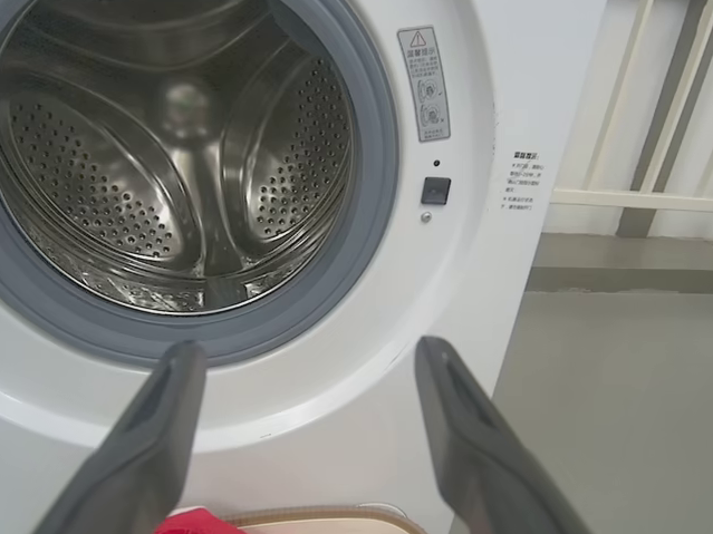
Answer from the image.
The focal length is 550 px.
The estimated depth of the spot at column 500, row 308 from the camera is 0.481m.
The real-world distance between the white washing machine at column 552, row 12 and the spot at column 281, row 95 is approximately 0.344m.
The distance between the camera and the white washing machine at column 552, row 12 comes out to 0.382m.
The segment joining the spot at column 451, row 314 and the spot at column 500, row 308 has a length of 0.045m.
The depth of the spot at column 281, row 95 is 0.643m.
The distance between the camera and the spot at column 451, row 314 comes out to 0.470m.
